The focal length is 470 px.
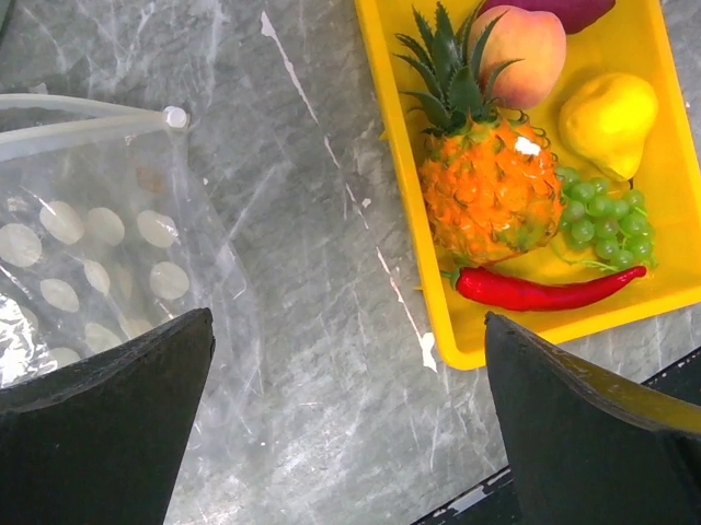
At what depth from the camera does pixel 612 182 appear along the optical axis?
1.380 ft

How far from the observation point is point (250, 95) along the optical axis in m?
0.382

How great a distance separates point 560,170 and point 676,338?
20.0cm

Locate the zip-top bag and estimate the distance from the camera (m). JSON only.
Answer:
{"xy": [67, 252], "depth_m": 0.325}

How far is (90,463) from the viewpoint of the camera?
86 mm

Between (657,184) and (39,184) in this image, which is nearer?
(39,184)

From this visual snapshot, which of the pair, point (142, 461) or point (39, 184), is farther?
point (39, 184)

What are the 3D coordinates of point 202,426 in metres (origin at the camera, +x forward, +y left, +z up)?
(0.363, 0.113, -0.125)

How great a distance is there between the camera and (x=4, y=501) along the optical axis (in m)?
0.066

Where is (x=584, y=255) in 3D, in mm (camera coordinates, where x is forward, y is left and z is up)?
(406, -205, 6)

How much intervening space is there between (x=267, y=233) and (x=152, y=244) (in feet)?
0.284

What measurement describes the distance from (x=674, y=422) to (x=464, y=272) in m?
0.304

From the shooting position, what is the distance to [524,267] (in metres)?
0.406

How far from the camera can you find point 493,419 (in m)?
0.399

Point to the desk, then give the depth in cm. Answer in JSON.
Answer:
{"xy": [319, 219], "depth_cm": 38.5}

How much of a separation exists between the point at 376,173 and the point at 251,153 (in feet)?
0.335

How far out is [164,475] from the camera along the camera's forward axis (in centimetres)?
11.7

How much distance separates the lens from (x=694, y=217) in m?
0.371

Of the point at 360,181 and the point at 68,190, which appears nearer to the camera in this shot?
the point at 68,190
